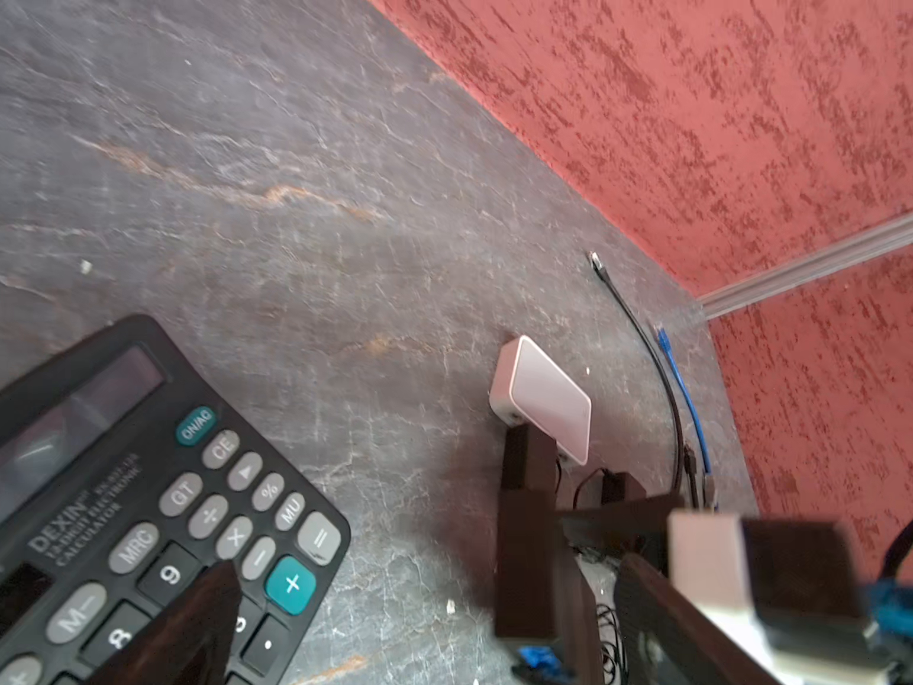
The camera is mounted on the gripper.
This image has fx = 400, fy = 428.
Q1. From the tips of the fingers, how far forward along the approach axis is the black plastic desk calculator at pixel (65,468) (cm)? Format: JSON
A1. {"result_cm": 4.5}

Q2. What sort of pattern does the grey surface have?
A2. It has a marble-like pattern with pale veins and a few orange-brown streaks.

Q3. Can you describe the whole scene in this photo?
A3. A black desk calculator lies at the lower left of a grey, marble-look surface, with a small white box-shaped object farther back and cables towards the right. Red mottled walls rise behind the surface, and blurry dark and white parts fill the lower right. Dark gripper fingers reach in from the bottom edge.

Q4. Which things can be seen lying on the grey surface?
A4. A calculator, a small white box-shaped object, and black and blue cables can be seen, along with some blurry dark and white items.

